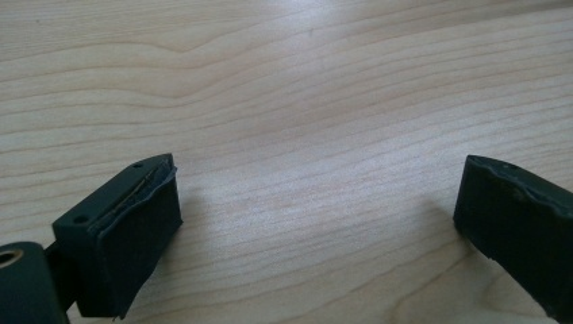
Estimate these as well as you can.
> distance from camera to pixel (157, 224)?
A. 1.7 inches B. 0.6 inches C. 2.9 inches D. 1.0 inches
C
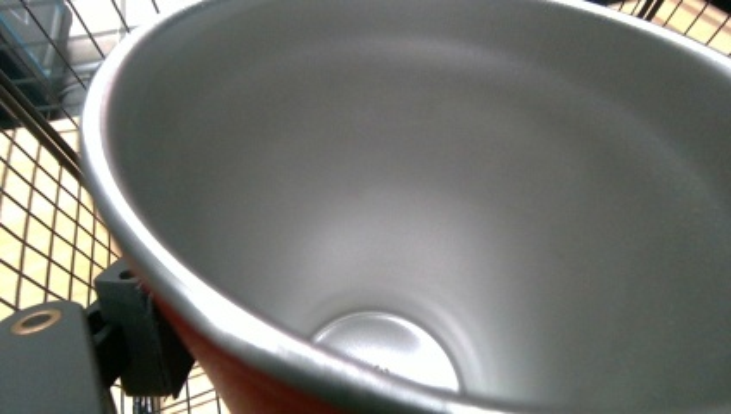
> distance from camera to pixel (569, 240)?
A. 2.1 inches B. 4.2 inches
B
